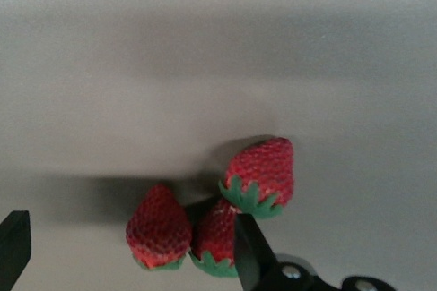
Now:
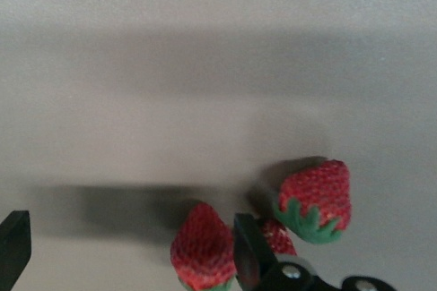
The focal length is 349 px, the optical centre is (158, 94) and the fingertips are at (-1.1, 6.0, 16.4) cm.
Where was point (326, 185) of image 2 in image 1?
[267, 162]
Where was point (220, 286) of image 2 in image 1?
[172, 263]
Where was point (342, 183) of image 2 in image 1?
[283, 159]
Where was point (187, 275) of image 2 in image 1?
[141, 253]
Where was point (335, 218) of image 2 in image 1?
[273, 193]
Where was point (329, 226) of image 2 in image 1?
[268, 201]
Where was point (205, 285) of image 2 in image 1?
[158, 262]
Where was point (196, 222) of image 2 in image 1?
[153, 203]
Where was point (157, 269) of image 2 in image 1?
[122, 250]
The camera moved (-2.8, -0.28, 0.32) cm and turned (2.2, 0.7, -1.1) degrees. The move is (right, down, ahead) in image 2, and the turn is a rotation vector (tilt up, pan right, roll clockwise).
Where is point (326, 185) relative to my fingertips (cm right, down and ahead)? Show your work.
In image 1: (267, 162)
Lens distortion: small
With the camera's turn undone = (267, 162) rotated by (-2.2, -0.7, 1.1) degrees = (262, 178)
Shift in x = 262 − 326 = -64 px
Pixels from centre = 262 − 158 = 104 px
Depth = (focal length × move right − pixels from centre × move ahead) ÷ shift = (349 × (-2.8) − 104 × 0.32) ÷ (-64) = (-977.2 − 33.28) ÷ (-64) = -1010.48 ÷ (-64) = 15.8 cm
Right of the camera = (x − centre x) × depth ÷ focal length = (326 − 158) × 15.8 ÷ 349 = 7.6 cm
Down from the camera = (y − centre y) × depth ÷ focal length = (185 − 94) × 15.8 ÷ 349 = 4.1 cm
From the fingertips = (right, down, depth) − fingertips = (7.6, 4.1, 15.8) − (-1.1, 6.0, 16.4) = (8.7, -1.9, -0.6) cm
Would the fingertips close on that exact spot? no
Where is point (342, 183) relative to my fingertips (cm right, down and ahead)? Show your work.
In image 1: (283, 159)
Lens distortion: small
With the camera's turn undone = (283, 159) rotated by (-2.2, -0.7, 1.1) degrees = (278, 175)
Shift in x = 278 − 342 = -64 px
Pixels from centre = 278 − 158 = 120 px
Depth = (focal length × move right − pixels from centre × move ahead) ÷ shift = (349 × (-2.8) − 120 × 0.32) ÷ (-64) = (-977.2 − 38.4) ÷ (-64) = -1015.6 ÷ (-64) = 15.9 cm
Right of the camera = (x − centre x) × depth ÷ focal length = (342 − 158) × 15.9 ÷ 349 = 8.4 cm
Down from the camera = (y − centre y) × depth ÷ focal length = (183 − 94) × 15.9 ÷ 349 = 4.1 cm
From the fingertips = (right, down, depth) − fingertips = (8.4, 4.1, 15.9) − (-1.1, 6.0, 16.4) = (9.5, -1.9, -0.5) cm
Would the fingertips close on that exact spot? no
